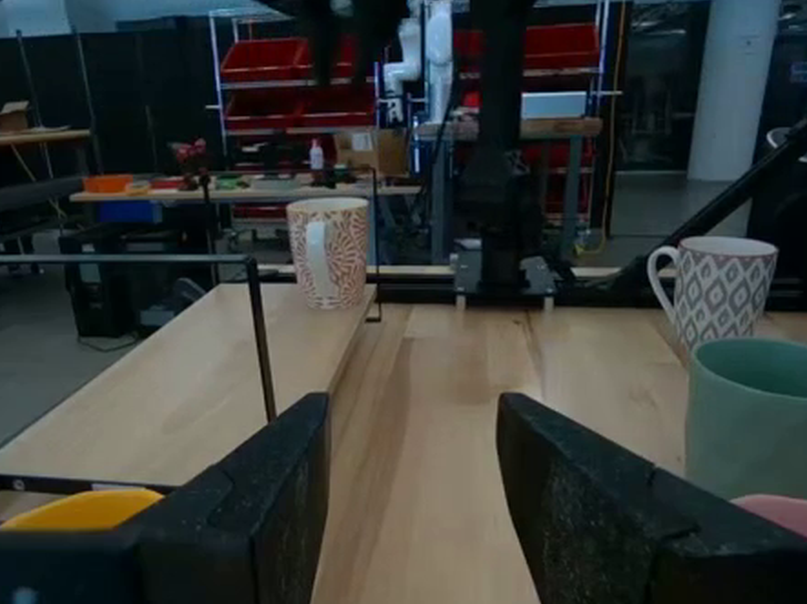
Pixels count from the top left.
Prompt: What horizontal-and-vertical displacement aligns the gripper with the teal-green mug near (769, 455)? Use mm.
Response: right 207 millimeters, then down 121 millimeters

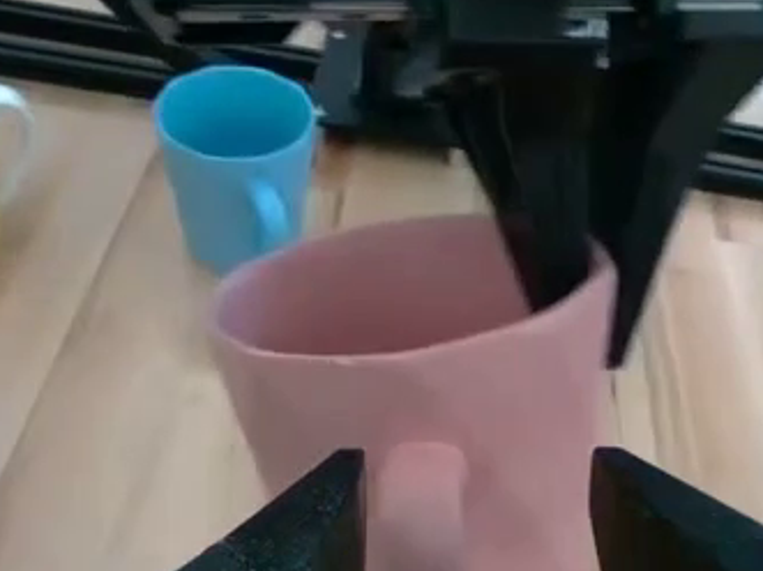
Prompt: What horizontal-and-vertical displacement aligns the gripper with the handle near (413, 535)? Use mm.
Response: left 11 millimeters, then down 11 millimeters

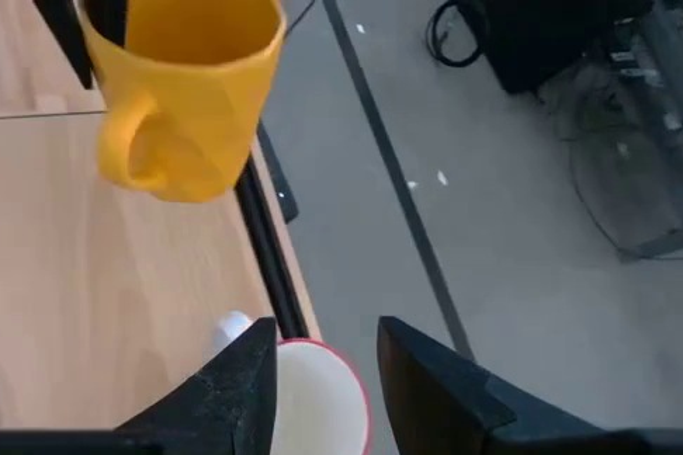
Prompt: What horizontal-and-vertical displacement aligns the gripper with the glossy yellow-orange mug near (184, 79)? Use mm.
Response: left 53 millimeters, then up 58 millimeters

